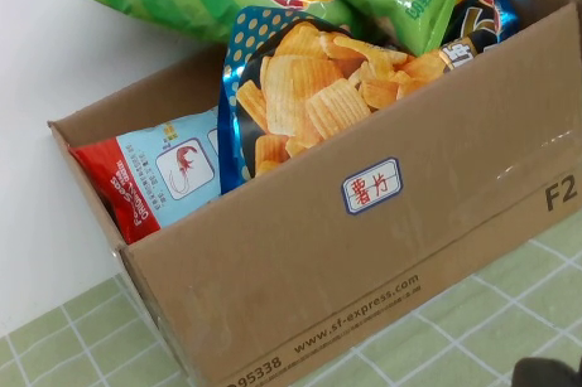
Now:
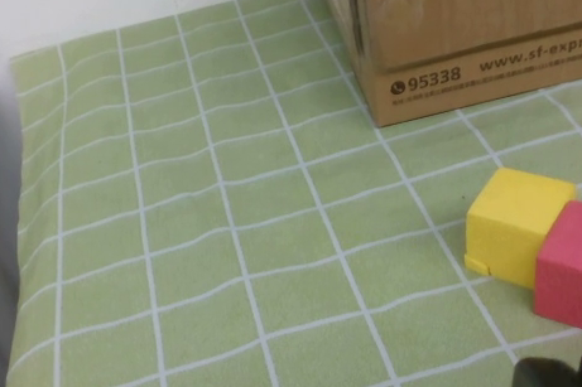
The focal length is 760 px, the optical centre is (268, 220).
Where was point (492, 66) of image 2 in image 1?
[305, 346]
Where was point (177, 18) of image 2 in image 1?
[9, 338]
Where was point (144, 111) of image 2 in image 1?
out of view
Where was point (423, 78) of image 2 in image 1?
[250, 375]
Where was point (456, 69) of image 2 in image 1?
[275, 359]
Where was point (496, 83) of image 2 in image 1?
[314, 357]
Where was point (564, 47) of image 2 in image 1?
[358, 312]
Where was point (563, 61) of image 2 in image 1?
[362, 323]
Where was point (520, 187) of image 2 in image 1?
out of view
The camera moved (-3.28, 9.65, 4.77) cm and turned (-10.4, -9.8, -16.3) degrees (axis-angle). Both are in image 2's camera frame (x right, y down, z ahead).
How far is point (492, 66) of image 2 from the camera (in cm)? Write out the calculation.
Match in image 1: (305, 346)
Lens distortion: small
Corrected for the turn = (305, 346) rotated by (10.4, 9.8, 16.3) degrees = (417, 233)
Disparity in y = 233 − 66 = 167 px
Pixels from centre = 233 − 220 = 13 px
Depth = (focal length × move down − pixels from centre × move ahead) / disparity = (760 × 9.65 − 13 × 4.77) / 167 = (7334 − 62.01) / 167 = 7271.99 / 167 = 43.5 cm
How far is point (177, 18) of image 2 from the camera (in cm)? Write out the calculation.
Match in image 1: (9, 338)
Lens distortion: small
Corrected for the turn = (9, 338) rotated by (10.4, 9.8, 16.3) degrees = (144, 143)
Disparity in y = 143 − 18 = 125 px
Pixels from centre = 143 − 220 = -77 px
Depth = (focal length × move down − pixels from centre × move ahead) / disparity = (760 × 9.65 − (-77) × 4.77) / 125 = (7334 − (-367.29)) / 125 = 7701.29 / 125 = 61.6 cm
